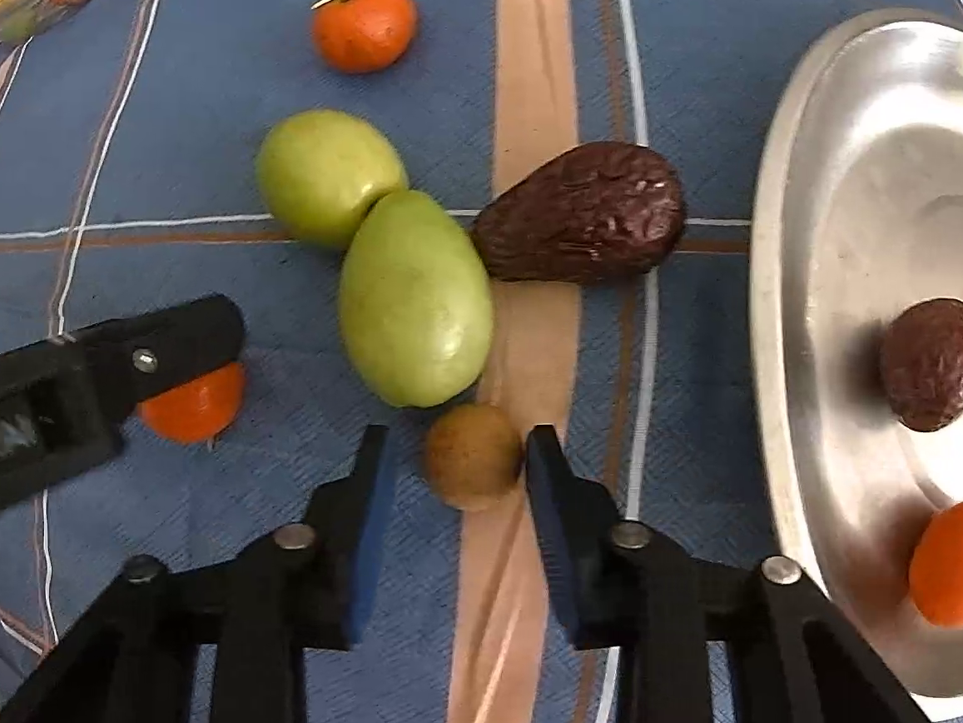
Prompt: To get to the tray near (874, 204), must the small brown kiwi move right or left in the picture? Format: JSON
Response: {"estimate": "right"}

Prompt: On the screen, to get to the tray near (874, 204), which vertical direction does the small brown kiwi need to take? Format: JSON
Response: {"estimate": "up"}

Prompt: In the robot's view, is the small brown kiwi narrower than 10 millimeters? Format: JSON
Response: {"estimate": false}

